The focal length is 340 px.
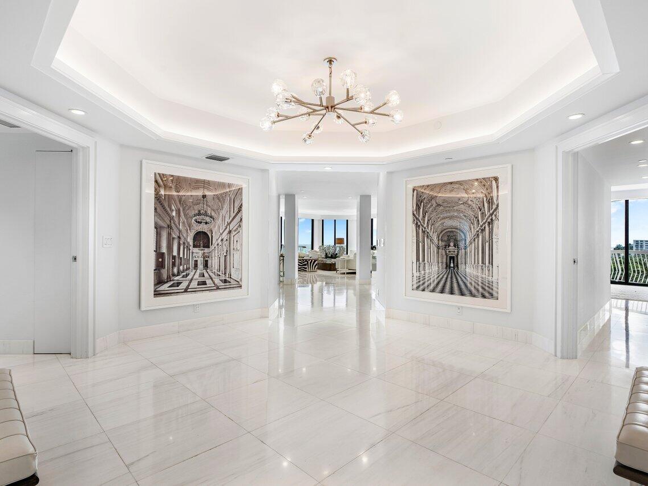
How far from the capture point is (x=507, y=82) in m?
3.66

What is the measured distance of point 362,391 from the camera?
2973 millimetres

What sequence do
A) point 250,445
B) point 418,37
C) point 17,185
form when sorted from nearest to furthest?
point 250,445 → point 418,37 → point 17,185

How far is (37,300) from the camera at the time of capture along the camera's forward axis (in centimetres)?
402

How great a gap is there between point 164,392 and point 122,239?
2.33 m

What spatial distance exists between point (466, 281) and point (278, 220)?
4528 millimetres

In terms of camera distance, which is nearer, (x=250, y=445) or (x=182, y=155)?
(x=250, y=445)

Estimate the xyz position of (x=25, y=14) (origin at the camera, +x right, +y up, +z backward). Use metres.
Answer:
(-1.63, 1.25, -1.91)

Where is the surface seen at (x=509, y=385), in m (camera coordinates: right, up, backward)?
(1.69, -1.30, -3.12)

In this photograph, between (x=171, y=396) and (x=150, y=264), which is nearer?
(x=171, y=396)

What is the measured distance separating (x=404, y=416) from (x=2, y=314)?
4.55 m

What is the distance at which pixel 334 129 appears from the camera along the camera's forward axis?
5.30 metres

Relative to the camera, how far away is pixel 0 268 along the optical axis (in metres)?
4.00

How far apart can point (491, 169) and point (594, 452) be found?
3503 mm

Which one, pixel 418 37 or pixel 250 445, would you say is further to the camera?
pixel 418 37

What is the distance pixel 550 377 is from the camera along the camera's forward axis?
331cm

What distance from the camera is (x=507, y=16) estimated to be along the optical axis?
8.40ft

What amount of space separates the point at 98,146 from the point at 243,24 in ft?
7.92

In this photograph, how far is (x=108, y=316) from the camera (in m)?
4.24

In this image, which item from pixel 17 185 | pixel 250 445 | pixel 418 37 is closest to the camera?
pixel 250 445

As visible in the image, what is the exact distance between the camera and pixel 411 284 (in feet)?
18.3

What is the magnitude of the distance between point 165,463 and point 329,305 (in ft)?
17.2

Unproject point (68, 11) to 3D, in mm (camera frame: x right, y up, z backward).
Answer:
(-1442, 1308, -1961)
